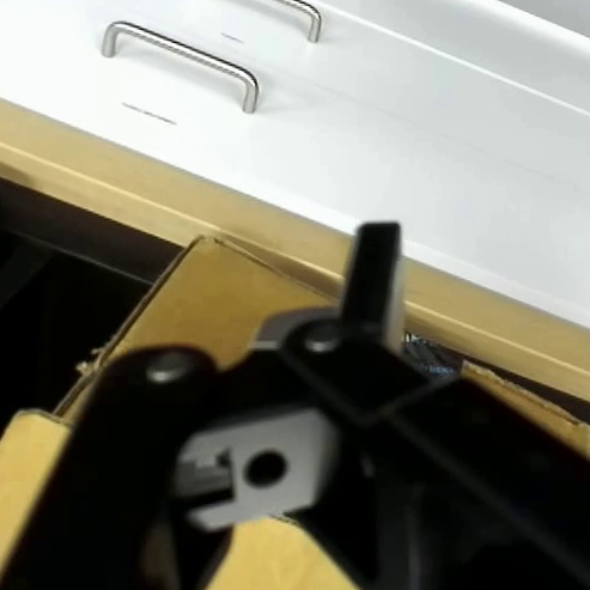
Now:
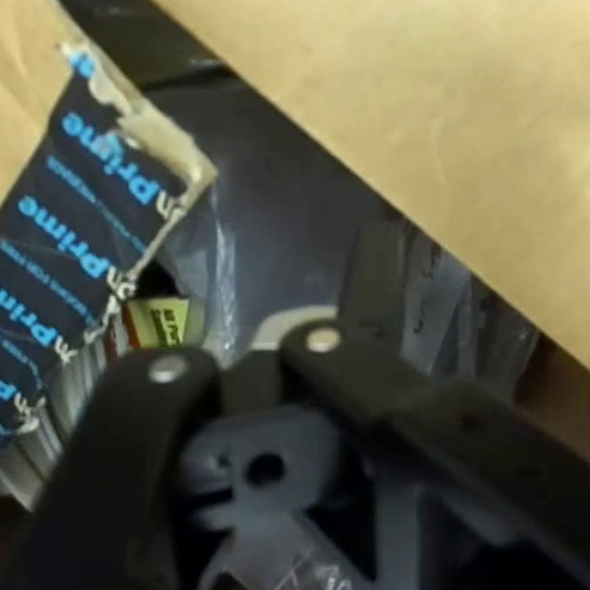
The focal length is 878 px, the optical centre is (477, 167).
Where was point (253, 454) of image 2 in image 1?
on the gripper
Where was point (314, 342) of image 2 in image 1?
on the gripper
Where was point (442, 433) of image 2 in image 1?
on the gripper
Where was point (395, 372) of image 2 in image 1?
on the gripper
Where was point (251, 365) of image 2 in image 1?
on the gripper
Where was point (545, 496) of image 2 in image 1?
on the gripper
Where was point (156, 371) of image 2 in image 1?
on the gripper
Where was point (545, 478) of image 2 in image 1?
on the gripper
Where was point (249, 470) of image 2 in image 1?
on the gripper
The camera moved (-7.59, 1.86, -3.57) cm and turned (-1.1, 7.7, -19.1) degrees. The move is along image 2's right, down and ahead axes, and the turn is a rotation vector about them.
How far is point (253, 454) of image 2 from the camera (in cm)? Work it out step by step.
Same point in image 1: it moves with the camera, so can't triangulate
Depth by eye ≈ 11.2 cm
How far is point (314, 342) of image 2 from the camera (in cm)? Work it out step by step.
Same point in image 1: it moves with the camera, so can't triangulate
Depth by eye ≈ 11.3 cm
